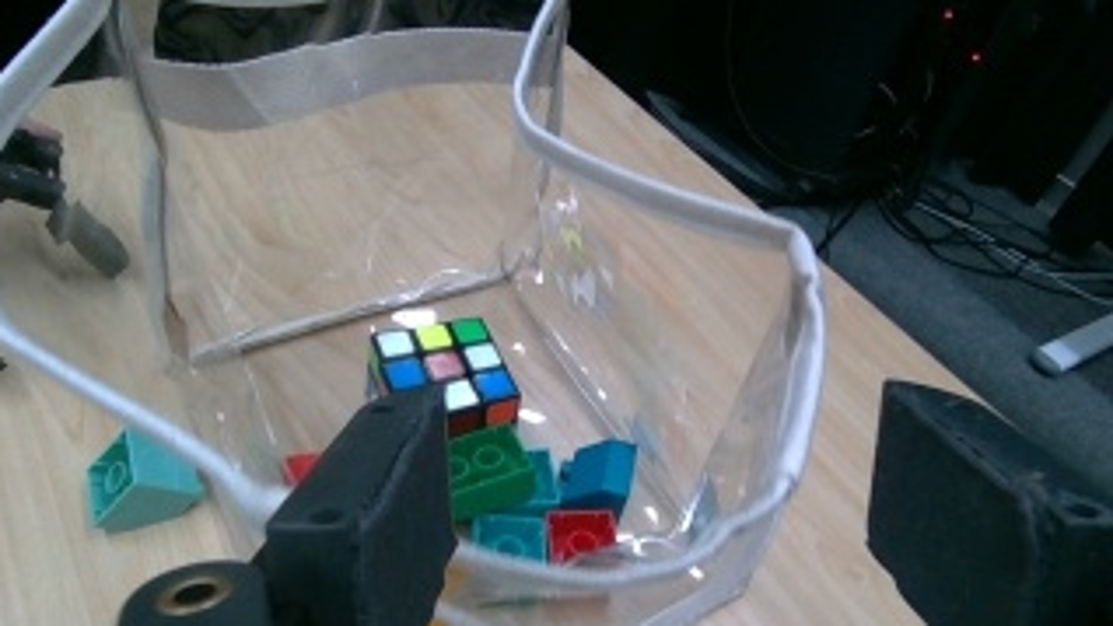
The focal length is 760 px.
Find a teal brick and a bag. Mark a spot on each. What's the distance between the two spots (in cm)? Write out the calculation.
Teal brick: pixel (134, 480), depth: about 31.0 cm
Bag: pixel (803, 365), depth: about 19.2 cm
Gap across the image: about 24.5 cm
Depth gap = 31.0 - 19.2 = 11.8 cm
Distance = sqrt(gap across the image^2 + depth gap^2) = sqrt(24.5^2 + 11.8^2) = 27.2 cm
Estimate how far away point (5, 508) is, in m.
0.322
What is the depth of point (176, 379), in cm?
38.4
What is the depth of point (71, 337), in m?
0.389
